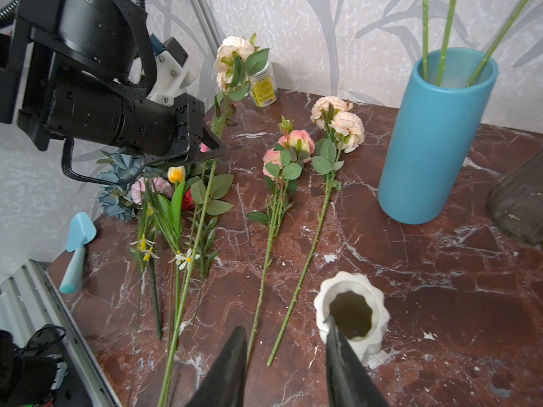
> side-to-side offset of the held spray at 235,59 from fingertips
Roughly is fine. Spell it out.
left nine centimetres
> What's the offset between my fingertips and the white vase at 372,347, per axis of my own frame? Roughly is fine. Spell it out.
right six centimetres, down seven centimetres, forward four centimetres
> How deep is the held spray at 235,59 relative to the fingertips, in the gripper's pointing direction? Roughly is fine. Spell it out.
thirty-eight centimetres
